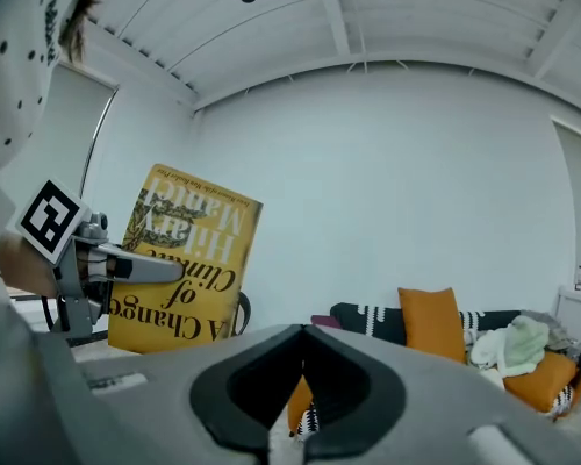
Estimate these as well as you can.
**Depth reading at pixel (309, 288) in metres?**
1.204

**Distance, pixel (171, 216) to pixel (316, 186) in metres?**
1.125

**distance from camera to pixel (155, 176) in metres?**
0.224

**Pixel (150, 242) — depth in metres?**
0.220

